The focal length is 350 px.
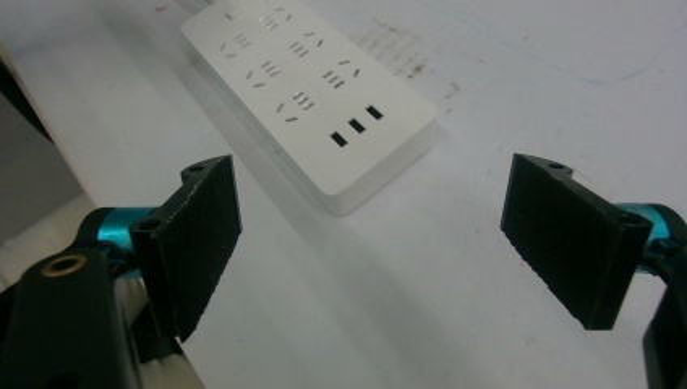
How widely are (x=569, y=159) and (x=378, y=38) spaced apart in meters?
0.168

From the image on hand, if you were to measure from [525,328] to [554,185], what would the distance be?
0.118 metres

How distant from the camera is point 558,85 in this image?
23.6cm

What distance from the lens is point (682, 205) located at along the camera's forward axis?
0.189 metres

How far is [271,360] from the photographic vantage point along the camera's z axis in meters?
0.189

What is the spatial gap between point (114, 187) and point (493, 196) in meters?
0.265

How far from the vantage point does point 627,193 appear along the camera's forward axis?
196 mm

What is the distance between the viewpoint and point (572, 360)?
16.6 centimetres

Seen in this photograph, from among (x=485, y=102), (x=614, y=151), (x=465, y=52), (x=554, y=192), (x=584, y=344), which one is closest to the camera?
(x=554, y=192)

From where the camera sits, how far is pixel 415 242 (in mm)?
204

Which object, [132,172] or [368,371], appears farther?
[132,172]

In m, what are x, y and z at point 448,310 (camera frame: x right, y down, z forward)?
(0.055, 0.061, 0.185)

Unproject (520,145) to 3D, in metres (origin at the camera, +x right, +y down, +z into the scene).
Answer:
(0.112, -0.031, 0.221)

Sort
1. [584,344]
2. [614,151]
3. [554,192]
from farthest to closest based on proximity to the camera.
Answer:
[614,151] > [584,344] > [554,192]

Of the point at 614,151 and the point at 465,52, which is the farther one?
the point at 465,52

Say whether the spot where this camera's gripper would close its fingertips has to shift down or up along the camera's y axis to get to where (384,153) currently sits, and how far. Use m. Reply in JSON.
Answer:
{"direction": "up", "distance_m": 0.030}

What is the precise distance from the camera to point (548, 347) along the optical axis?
0.170 m

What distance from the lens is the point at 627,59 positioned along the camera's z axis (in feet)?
0.774

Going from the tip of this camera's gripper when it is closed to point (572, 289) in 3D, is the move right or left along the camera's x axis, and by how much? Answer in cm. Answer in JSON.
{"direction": "right", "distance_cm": 4.6}

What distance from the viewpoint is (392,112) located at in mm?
211

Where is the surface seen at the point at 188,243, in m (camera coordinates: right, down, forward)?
(-0.036, 0.012, 0.081)

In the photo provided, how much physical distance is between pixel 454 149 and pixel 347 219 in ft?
0.271

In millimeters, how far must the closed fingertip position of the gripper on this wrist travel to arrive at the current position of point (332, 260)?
102

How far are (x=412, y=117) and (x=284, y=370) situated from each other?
0.517 ft

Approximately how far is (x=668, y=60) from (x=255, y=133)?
0.283 m

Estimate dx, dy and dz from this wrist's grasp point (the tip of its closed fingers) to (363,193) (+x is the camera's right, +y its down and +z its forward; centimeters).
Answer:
(0.4, -0.7, 9.9)

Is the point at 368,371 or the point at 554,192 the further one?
the point at 368,371
